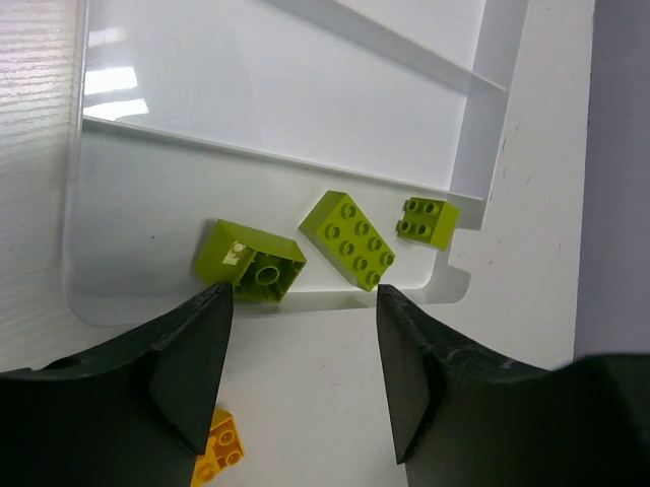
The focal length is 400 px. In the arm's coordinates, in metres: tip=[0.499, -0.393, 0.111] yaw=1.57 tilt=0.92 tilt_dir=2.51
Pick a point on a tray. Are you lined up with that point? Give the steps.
Tray: at (306, 91)
Spot straight below the gripper: (236, 264)
Offset right in the image ≈ 0.057 m
Offset up in the image ≈ 0.089 m
Image right, in the arm's axes = (cos(yaw), sin(yaw)) = (cos(1.57), sin(1.57)) = (0.001, 1.000)
Image up, in the arm's axes = (-sin(yaw), cos(yaw)) = (-1.000, 0.001)
Move = offset right × image right + offset up × image up = 0.057 × (0.001, 1.000) + 0.089 × (-1.000, 0.001) = (-0.089, 0.057) m
New position = tip + move = (0.499, -0.393) + (-0.089, 0.057) = (0.410, -0.336) m
Length of the move = √((-0.089)² + 0.057²) = 0.106 m
Lined up (within 0.02 m)? 0.106 ≥ 0.02, so no
